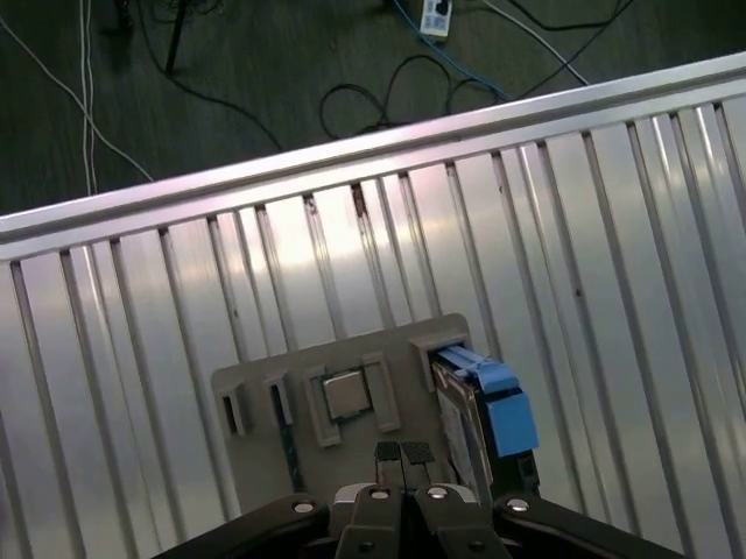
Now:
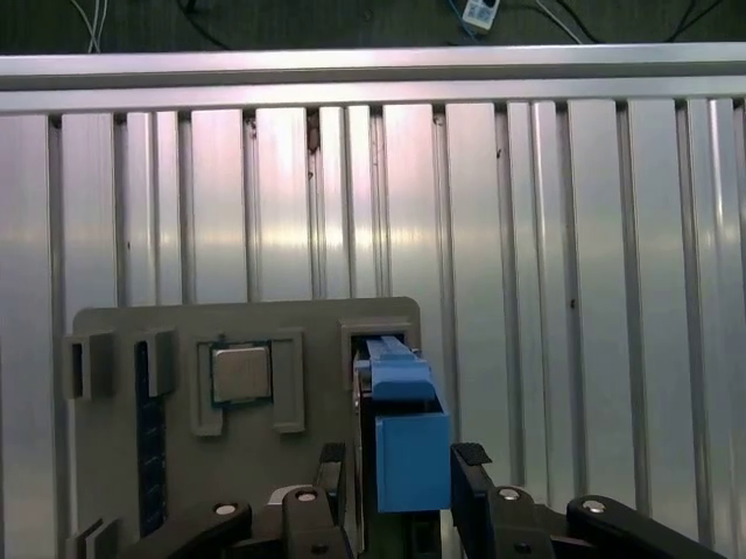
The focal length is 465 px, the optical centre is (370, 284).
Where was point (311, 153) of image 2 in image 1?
[359, 216]
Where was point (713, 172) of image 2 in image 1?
[664, 171]
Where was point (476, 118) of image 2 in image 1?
[478, 164]
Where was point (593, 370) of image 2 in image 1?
[603, 338]
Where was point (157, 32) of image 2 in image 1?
[144, 97]
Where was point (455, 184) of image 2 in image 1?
[473, 219]
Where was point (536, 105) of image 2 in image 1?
[522, 148]
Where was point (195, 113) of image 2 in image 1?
[268, 205]
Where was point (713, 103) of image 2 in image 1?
[655, 119]
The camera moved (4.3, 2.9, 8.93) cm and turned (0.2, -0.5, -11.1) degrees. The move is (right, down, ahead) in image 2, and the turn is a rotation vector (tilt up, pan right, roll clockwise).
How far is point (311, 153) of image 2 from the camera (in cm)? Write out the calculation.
Match in image 1: (359, 216)
Lens distortion: small
Corrected for the turn = (359, 216) rotated by (-0.2, 0.5, 11.1) degrees = (376, 217)
Disparity in x = 376 - 311 = 65 px
Pixels from centre = 376 - 370 = 6 px
Depth = (focal length · move right - pixels from centre · move ahead) / disparity = (465 · 4.3 - 6 · 8.93) / 65 = (1999.5 - 53.58) / 65 = 1945.92 / 65 = 29.9 cm
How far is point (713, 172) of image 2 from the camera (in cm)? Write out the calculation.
Match in image 1: (664, 171)
Lens distortion: small
Corrected for the turn = (664, 171) rotated by (-0.2, 0.5, 11.1) degrees = (686, 231)
Disparity in y = 231 - 172 = 59 px
Pixels from centre = 231 - 284 = -53 px
Depth = (focal length · move down - pixels from centre · move ahead) / disparity = (465 · 2.9 - (-53) · 8.93) / 59 = (1348.5 - (-473.29)) / 59 = 1821.79 / 59 = 30.9 cm
